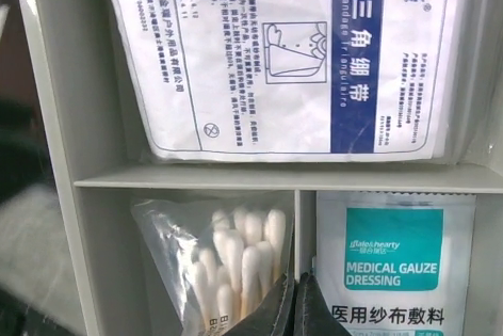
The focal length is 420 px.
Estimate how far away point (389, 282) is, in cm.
15.3
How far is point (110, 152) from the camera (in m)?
0.134
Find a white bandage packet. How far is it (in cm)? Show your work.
Position in the image: (284, 63)
Edge pixels: (129, 69), (455, 69)
Apparent span = 455 - 129 = 326 px
Physical span ≈ 9.3 cm
Depth = focal length · physical span / apparent span = 420 · 9.3 / 326 = 12.0 cm
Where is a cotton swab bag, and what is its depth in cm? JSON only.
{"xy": [225, 260], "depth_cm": 13.6}
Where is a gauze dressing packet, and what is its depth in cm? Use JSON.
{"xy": [395, 267], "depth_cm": 15.1}
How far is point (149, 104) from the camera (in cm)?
12.2
